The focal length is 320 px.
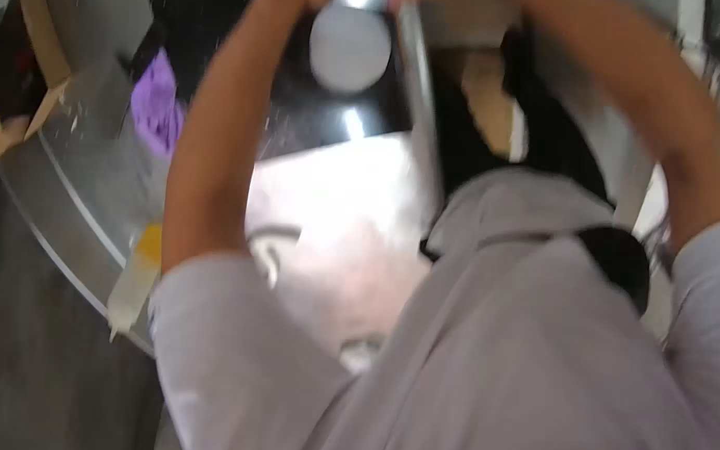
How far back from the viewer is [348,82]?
36.6 centimetres

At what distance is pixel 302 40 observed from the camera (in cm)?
33.6

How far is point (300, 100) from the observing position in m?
0.40

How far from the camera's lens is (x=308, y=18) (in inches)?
12.69

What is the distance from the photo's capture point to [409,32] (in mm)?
343

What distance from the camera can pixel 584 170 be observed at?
531 mm

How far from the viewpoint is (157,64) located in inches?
14.08

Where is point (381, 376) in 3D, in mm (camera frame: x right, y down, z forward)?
(11, 100, 195)

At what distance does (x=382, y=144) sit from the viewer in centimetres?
51.1

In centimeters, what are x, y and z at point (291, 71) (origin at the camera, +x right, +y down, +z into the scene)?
(-9.2, -19.0, 36.3)

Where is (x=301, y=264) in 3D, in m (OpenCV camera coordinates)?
(-0.120, 0.079, 0.640)

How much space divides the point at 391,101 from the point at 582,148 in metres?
0.47

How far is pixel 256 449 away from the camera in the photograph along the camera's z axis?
13.6 cm
